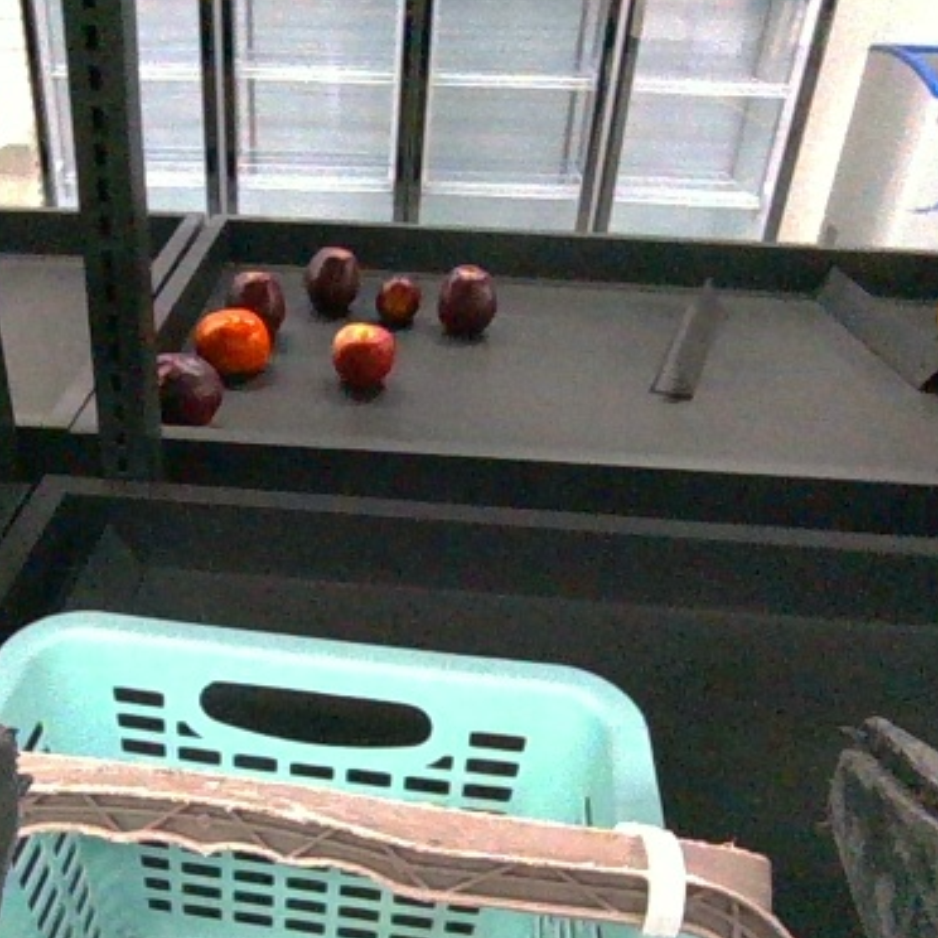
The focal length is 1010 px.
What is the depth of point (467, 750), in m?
0.460
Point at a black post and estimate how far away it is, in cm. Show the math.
Location: (97, 59)
Opposite edges: (79, 201), (145, 195)
Span in the image = √((145 − 79)² + (201 − 195)²) = 66 px
True span ≈ 4.6 cm
Distance = focal length × true span / span in the image = 1010 × 4.6 / 66 = 70.4 cm
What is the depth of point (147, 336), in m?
0.785
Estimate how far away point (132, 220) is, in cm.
72.2
